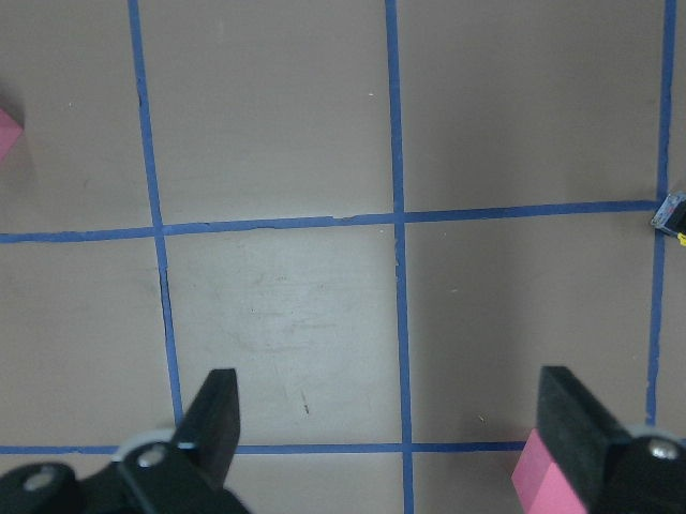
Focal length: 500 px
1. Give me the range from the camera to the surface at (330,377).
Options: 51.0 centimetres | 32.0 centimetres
51.0 centimetres
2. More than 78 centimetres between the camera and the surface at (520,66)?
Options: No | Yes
No
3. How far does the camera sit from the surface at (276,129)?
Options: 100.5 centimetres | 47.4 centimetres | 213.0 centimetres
47.4 centimetres
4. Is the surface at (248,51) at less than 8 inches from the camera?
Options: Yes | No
No
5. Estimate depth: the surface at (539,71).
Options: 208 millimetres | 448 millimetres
448 millimetres
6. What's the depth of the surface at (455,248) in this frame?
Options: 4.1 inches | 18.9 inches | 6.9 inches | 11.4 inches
18.9 inches
